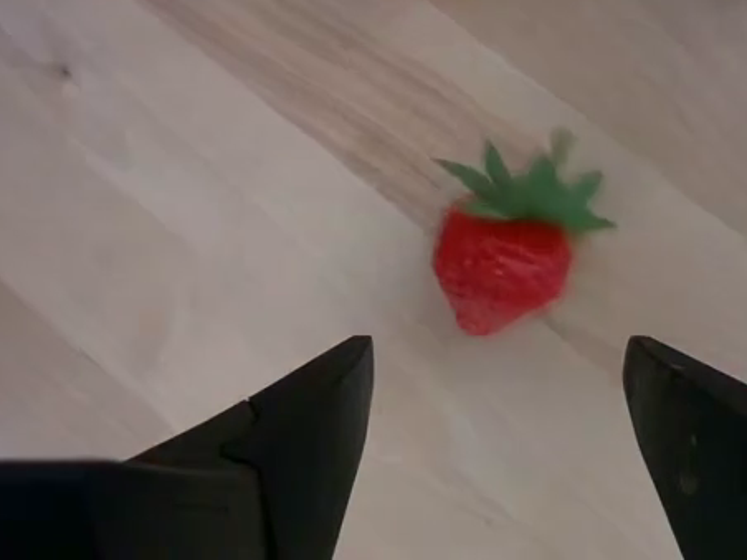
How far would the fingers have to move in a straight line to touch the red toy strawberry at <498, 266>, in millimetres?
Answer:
19 millimetres.
